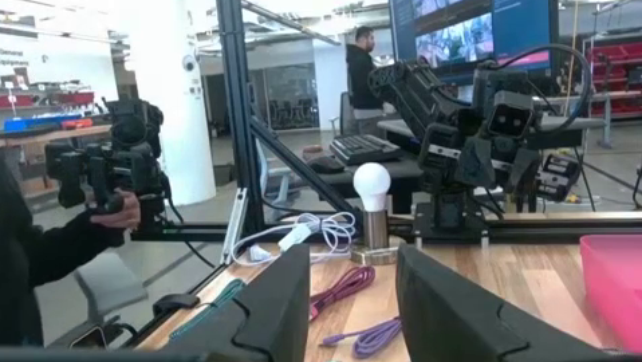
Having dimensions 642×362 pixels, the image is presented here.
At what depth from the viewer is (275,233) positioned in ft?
2.68

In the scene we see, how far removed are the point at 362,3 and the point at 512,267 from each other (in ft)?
15.37

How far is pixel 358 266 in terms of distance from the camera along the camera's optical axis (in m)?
0.69

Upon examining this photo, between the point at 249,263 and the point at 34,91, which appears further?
the point at 34,91

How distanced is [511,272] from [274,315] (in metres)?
0.62

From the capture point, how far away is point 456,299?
7.6cm

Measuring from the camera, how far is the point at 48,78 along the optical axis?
406.4 centimetres

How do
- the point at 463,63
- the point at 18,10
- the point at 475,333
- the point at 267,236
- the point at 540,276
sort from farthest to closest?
1. the point at 18,10
2. the point at 463,63
3. the point at 267,236
4. the point at 540,276
5. the point at 475,333

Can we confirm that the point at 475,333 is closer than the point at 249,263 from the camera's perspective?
Yes

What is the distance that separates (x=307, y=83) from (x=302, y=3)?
2.818 feet

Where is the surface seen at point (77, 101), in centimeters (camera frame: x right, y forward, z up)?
(-235.0, 416.9, 76.7)

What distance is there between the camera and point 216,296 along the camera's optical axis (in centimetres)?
60.9

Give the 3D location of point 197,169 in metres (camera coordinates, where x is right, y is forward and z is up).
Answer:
(-1.157, 4.085, 0.105)

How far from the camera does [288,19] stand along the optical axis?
15.783 ft

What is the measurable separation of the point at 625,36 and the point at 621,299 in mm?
5213

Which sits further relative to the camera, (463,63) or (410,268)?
(463,63)

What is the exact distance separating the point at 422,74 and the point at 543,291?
0.41 metres

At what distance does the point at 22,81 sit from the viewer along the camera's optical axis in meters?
3.95

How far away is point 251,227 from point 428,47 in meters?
0.82

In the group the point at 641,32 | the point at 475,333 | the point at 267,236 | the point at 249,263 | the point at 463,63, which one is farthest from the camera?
the point at 641,32

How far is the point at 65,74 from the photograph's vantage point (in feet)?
13.53

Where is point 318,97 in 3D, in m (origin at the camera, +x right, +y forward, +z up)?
(-0.033, 5.003, 0.950)

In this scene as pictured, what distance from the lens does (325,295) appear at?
56.6cm
